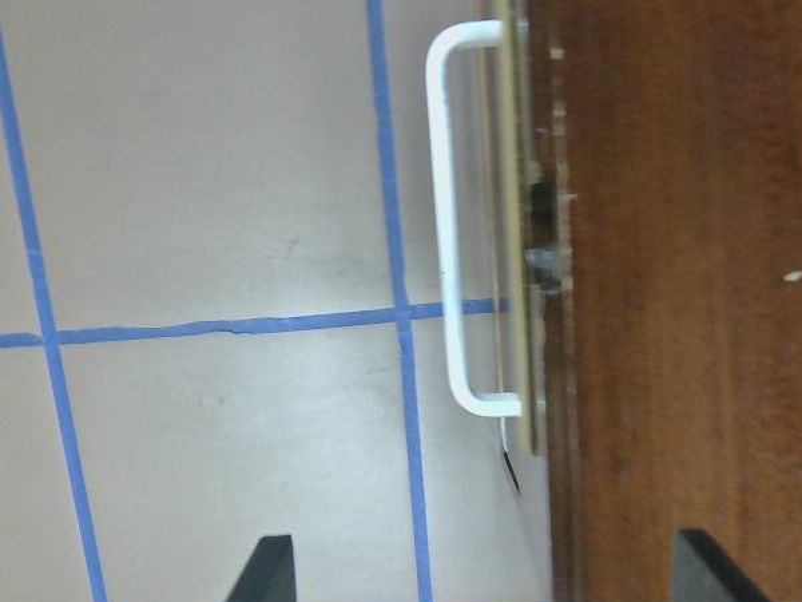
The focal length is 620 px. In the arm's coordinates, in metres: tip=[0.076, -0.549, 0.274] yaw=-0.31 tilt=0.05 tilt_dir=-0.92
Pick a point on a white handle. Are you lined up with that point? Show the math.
White handle: pixel (485, 32)
Where the gripper would land: (434, 348)
Gap right in the image: about 0.017 m
Gap up in the image: about 0.160 m
Image right, in the arm's axes = (cos(yaw), sin(yaw)) = (cos(-0.31), sin(-0.31)) = (0.952, -0.305)
Image up, in the arm's axes = (-sin(yaw), cos(yaw)) = (0.305, 0.952)
Move = gap right * image right + gap up * image up = 0.017 * (0.952, -0.305) + 0.160 * (0.305, 0.952) = (0.065, 0.147) m
Target = tip + move = (0.076, -0.549) + (0.065, 0.147) = (0.141, -0.402) m
Distance to move = sqrt(0.065^2 + 0.147^2) = 0.161 m
Lined up (within 0.02 m)? 0.161 >= 0.02, so no
